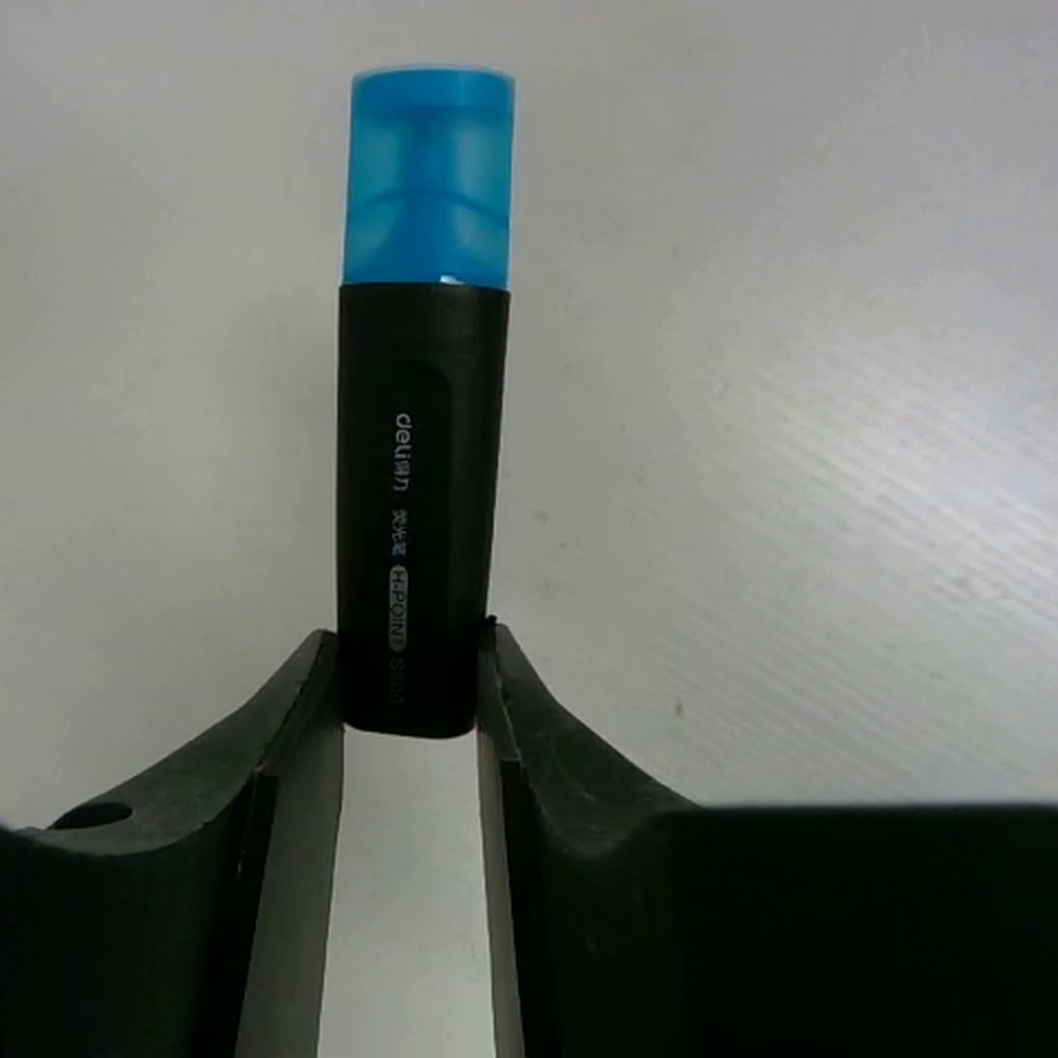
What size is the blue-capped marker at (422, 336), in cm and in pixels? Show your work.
Physical size ≈ 10.0 cm
Endpoints: (412, 732), (430, 67)
Apparent size = √((430 - 412)² + (732 - 67)²) = 665 px
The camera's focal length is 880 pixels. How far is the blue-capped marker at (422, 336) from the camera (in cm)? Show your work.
Depth = focal length · physical size / apparent size = 880 · 10.0 / 665 = 13.2 cm
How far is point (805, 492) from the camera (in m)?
0.24
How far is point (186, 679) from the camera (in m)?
0.27
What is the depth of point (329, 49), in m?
0.27
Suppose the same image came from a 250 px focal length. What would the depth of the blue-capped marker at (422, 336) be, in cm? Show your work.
Depth = focal length · physical size / apparent size = 250 · 10.0 / 665 = 3.8 cm
